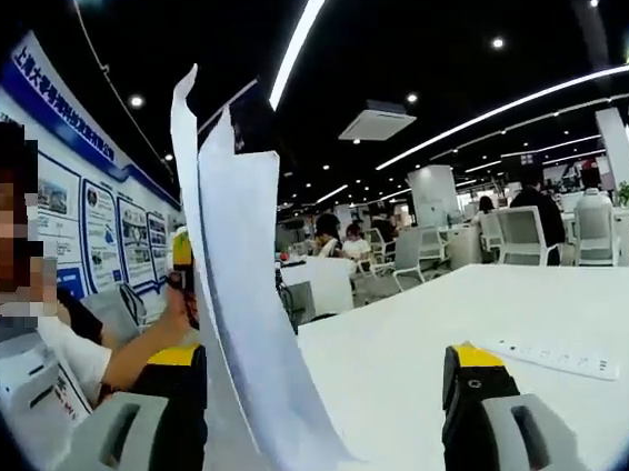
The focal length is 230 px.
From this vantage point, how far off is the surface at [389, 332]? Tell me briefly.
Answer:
About 50.2 cm from the camera.
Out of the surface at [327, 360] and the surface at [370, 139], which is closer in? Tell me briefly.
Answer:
Should be the surface at [327, 360].
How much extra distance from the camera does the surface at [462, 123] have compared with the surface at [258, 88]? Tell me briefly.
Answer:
260.3 cm farther.
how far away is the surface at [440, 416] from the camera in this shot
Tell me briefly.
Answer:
I'd say 19.9 cm.
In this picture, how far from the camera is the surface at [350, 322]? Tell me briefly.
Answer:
62.2 cm from the camera.
